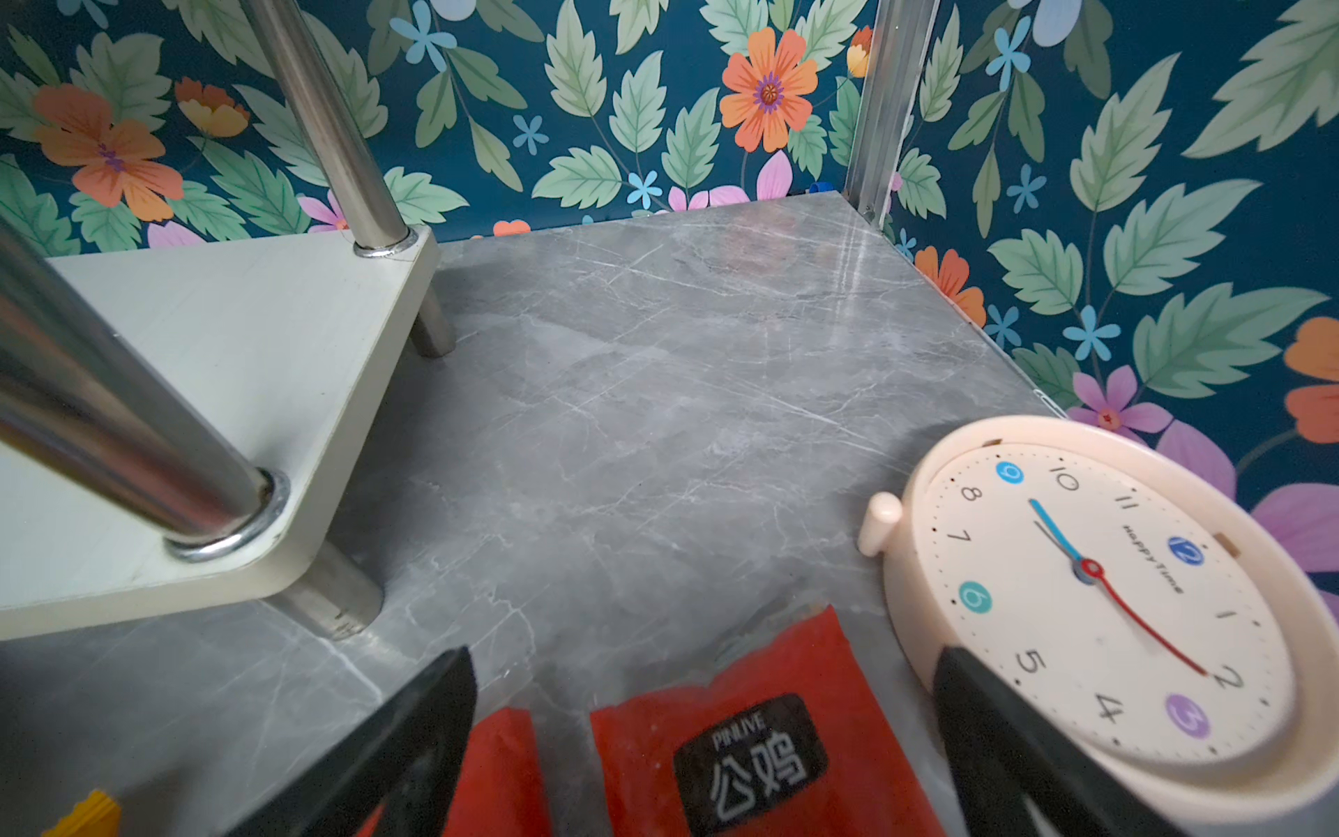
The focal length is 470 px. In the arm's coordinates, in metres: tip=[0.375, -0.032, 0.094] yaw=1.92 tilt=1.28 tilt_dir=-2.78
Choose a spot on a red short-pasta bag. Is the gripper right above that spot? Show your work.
Red short-pasta bag: at (769, 754)
Going straight down, the gripper lands at: (703, 746)
Error right in the picture ~ 0.019 m
Error up in the picture ~ -0.001 m
Picture right, in the arm's axes = (cos(yaw), sin(yaw)) = (cos(1.92), sin(1.92)) = (-0.342, 0.940)
Picture up, in the arm's axes = (-sin(yaw), cos(yaw)) = (-0.940, -0.342)
Move = error right * picture right + error up * picture up = 0.019 * (-0.342, 0.940) + (-0.001) * (-0.940, -0.342) = (-0.006, 0.018) m
Target = tip + move = (0.375, -0.032) + (-0.006, 0.018) = (0.369, -0.014) m
Length of the move = sqrt((-0.006)**2 + 0.018**2) = 0.019 m
Lined up (within 0.02 m)? 0.019 < 0.02, so yes
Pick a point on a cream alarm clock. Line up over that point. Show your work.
Cream alarm clock: at (1071, 559)
Going straight down, the gripper lands at: (703, 746)
Error right in the picture ~ 0.127 m
Error up in the picture ~ 0.048 m
Picture right, in the arm's axes = (cos(yaw), sin(yaw)) = (cos(1.92), sin(1.92)) = (-0.342, 0.940)
Picture up, in the arm's axes = (-sin(yaw), cos(yaw)) = (-0.940, -0.342)
Move = error right * picture right + error up * picture up = 0.127 * (-0.342, 0.940) + 0.048 * (-0.940, -0.342) = (-0.089, 0.103) m
Target = tip + move = (0.375, -0.032) + (-0.089, 0.103) = (0.286, 0.071) m
Length of the move = sqrt((-0.089)**2 + 0.103**2) = 0.136 m
Lined up before the move (within 0.02 m)? 0.136 >= 0.02, so no
